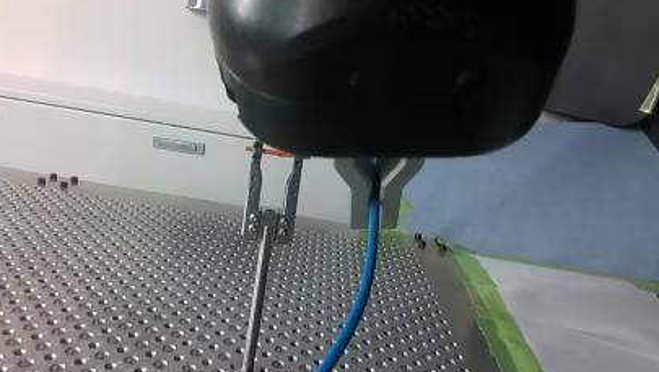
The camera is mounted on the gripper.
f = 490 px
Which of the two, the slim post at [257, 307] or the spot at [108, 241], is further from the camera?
The spot at [108, 241]
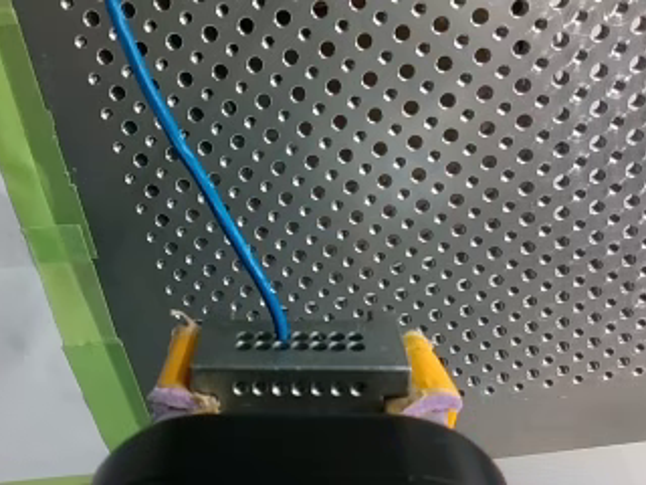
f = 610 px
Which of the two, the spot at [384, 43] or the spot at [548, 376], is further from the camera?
The spot at [548, 376]
